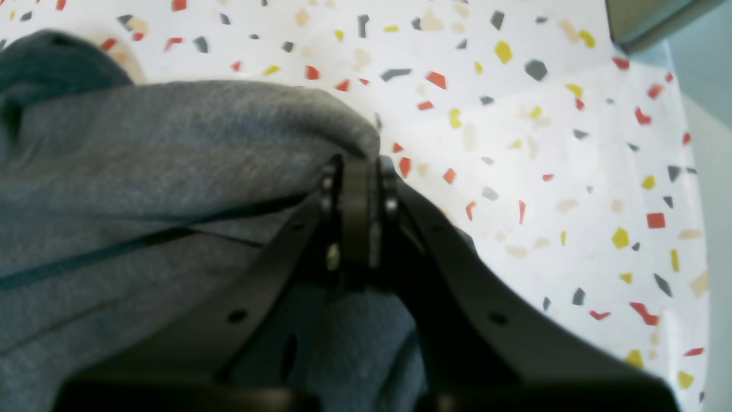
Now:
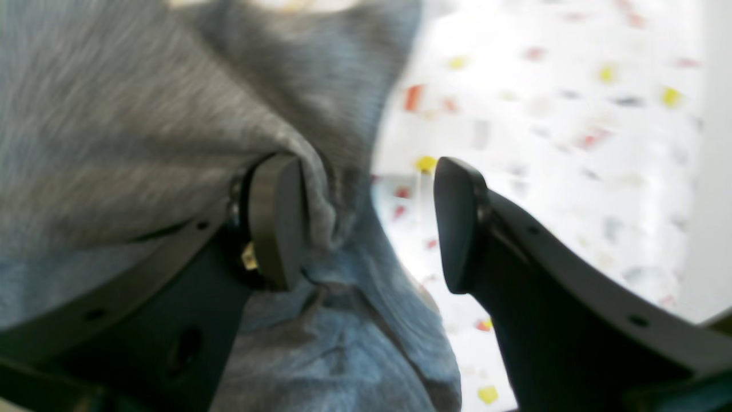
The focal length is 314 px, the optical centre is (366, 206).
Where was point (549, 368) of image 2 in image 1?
on the gripper
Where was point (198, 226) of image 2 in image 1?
on the gripper
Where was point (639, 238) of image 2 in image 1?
out of view
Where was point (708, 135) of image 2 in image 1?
out of view
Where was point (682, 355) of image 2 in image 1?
on the gripper
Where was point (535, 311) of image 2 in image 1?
on the gripper
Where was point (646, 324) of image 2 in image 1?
on the gripper
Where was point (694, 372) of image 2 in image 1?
on the gripper
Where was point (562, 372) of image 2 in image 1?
on the gripper
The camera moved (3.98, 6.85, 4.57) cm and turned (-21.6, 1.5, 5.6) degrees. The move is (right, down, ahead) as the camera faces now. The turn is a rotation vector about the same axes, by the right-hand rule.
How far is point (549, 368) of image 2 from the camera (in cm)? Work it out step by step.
Same point in image 1: it moves with the camera, so can't triangulate
Estimated depth ~ 6.5 cm
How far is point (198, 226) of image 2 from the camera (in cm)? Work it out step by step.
Same point in image 1: it moves with the camera, so can't triangulate
Estimated depth ~ 8.2 cm
